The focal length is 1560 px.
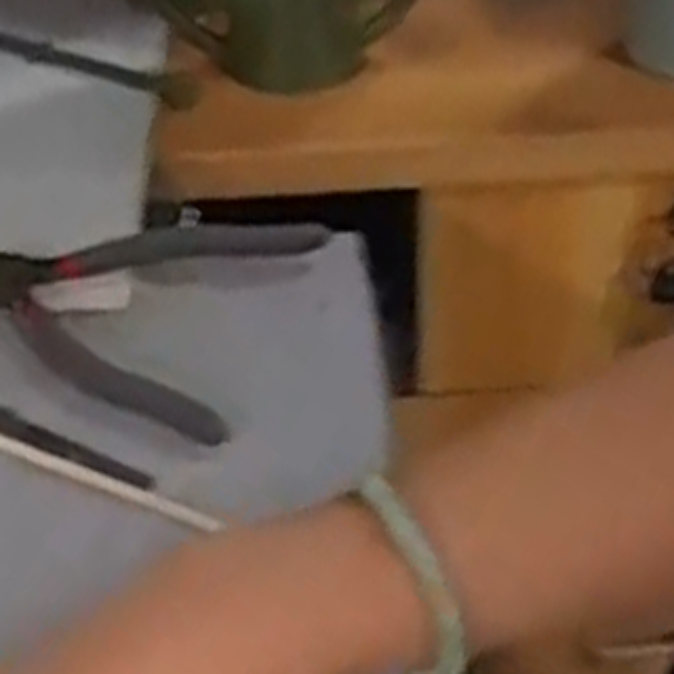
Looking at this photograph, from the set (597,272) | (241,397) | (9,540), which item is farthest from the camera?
(597,272)

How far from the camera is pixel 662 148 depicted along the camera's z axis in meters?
0.82

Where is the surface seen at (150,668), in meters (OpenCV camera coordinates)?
(-0.043, 0.077, 0.369)

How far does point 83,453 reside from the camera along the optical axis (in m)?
0.63

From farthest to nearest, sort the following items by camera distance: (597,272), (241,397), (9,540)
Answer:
(597,272)
(241,397)
(9,540)

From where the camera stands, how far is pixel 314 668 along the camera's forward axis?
38.3 centimetres

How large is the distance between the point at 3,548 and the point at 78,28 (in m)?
0.43

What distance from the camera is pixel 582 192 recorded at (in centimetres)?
84.6

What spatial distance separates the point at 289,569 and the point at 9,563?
0.24m

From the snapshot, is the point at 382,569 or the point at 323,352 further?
the point at 323,352

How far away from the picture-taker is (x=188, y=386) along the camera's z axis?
66.2 cm

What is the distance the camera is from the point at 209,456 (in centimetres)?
62.6

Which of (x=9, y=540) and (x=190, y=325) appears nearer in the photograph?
(x=9, y=540)

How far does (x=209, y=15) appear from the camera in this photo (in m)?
0.89

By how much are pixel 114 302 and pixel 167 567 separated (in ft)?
1.16

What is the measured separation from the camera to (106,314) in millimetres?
709

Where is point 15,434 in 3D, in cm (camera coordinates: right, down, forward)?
(-13.2, 4.0, 64.1)

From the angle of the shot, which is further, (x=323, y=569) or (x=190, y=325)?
(x=190, y=325)

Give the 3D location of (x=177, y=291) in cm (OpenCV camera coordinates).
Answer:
(-7.6, -2.2, 74.4)

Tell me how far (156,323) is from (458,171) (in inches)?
8.26

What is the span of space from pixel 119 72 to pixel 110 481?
12.89 inches

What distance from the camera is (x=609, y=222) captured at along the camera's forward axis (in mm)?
867

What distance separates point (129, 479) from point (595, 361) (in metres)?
0.41
